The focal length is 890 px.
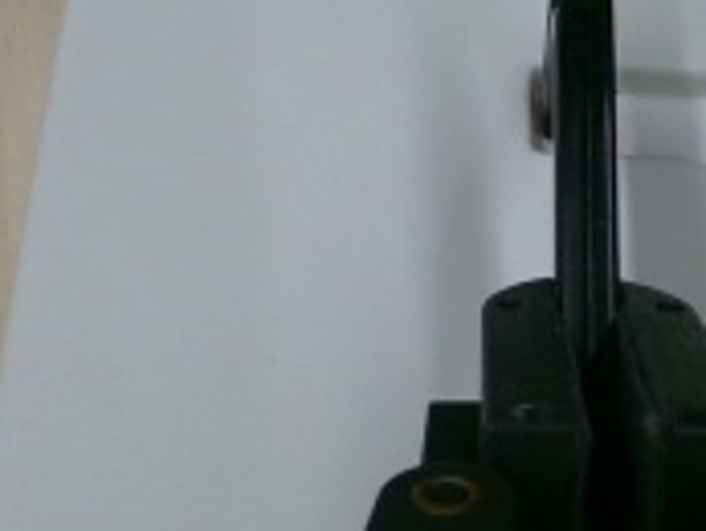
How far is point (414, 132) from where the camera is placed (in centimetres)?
14.9

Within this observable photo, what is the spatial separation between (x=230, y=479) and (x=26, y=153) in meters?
0.219

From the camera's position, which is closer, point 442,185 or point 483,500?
point 483,500

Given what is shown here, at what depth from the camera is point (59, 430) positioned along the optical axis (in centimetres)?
14.2

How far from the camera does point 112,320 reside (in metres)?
0.147

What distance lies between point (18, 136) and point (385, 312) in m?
0.224

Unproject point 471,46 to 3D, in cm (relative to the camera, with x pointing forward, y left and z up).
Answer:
(15.2, -2.1, 3.7)

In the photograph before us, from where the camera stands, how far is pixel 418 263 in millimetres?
143

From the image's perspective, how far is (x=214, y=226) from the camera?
0.488 feet

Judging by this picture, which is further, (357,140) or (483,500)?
(357,140)

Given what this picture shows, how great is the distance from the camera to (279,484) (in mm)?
138

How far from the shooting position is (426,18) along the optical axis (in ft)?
0.504

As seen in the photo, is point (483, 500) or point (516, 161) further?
point (516, 161)

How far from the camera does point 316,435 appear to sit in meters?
0.139

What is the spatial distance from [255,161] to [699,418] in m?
0.095

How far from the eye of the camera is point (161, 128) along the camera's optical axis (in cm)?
15.4

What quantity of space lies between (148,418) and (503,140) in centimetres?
7.2

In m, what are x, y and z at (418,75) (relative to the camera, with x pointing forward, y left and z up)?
(0.151, -0.012, 0.032)

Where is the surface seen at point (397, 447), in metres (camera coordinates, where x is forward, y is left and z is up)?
(0.137, -0.007, -0.028)
